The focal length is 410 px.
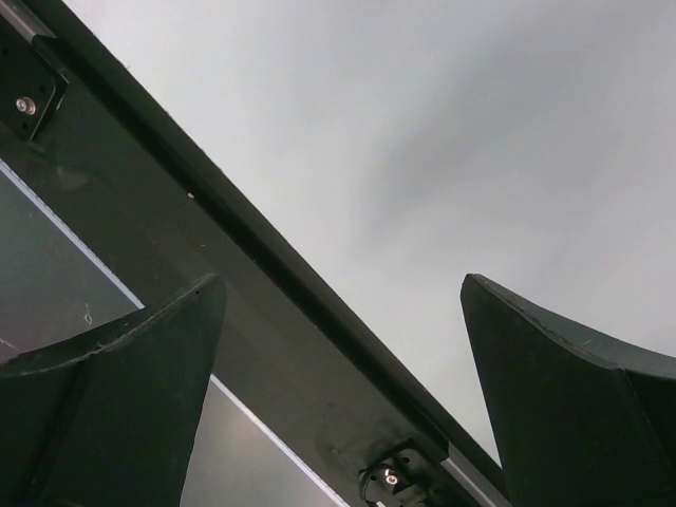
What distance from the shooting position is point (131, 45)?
0.311 m

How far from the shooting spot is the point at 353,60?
0.905 feet

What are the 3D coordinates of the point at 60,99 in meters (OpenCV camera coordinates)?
(-0.222, -0.123, 0.321)

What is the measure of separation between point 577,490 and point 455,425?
0.254 m

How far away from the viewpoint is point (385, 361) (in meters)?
0.319

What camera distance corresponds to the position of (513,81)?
256 millimetres

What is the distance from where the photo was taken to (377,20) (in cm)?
26.5

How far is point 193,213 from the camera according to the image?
1.063 ft

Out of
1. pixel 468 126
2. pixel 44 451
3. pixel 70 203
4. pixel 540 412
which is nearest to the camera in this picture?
pixel 44 451

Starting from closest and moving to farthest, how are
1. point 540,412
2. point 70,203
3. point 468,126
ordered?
point 540,412 → point 468,126 → point 70,203

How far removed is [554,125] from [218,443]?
1.260ft

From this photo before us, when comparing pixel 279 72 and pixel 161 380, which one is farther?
pixel 279 72

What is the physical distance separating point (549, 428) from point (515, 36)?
0.791ft

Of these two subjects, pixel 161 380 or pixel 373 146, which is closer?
pixel 161 380

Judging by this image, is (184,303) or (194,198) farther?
(194,198)

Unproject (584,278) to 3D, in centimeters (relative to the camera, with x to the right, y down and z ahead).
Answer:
(16.4, 1.5, 27.7)

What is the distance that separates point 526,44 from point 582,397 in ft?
0.787

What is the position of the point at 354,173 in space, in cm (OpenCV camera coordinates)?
(0.8, -5.9, 29.6)

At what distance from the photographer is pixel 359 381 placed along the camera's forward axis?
0.325 m

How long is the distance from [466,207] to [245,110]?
0.174m

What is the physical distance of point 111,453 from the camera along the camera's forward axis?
0.086m

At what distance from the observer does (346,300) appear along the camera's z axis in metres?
0.325

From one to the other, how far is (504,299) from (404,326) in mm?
208
